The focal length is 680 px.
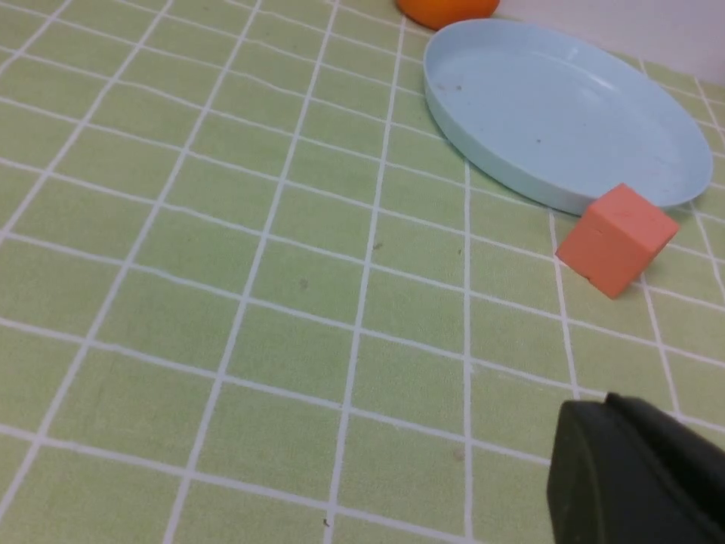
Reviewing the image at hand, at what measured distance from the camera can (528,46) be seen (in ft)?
1.57

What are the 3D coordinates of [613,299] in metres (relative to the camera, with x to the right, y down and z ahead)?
(0.118, 0.013, 0.327)

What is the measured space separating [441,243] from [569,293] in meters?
0.06

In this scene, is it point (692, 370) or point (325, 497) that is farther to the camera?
point (692, 370)

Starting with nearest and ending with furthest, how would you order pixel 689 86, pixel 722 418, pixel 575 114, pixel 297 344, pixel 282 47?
pixel 297 344 → pixel 722 418 → pixel 282 47 → pixel 575 114 → pixel 689 86

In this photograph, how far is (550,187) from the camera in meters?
0.36

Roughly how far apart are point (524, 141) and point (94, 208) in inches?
9.70

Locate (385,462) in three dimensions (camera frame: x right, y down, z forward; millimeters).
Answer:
(8, 65, 232)

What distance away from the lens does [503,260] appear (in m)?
0.32

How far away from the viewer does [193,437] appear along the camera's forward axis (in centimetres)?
21.7

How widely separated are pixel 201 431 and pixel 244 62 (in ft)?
0.75

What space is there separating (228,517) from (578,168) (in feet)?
0.94

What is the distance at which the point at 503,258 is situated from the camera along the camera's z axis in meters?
0.33

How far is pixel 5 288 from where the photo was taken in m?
0.23

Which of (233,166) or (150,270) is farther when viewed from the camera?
(233,166)

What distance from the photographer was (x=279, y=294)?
268 millimetres

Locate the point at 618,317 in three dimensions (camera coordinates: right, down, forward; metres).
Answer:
(0.117, 0.021, 0.319)

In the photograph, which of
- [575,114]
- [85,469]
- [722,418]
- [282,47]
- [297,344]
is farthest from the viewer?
[575,114]

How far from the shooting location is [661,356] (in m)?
0.31

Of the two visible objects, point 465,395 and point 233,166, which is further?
point 233,166

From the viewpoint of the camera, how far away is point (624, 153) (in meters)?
0.43

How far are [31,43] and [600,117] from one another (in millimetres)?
337

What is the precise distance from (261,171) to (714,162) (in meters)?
0.31
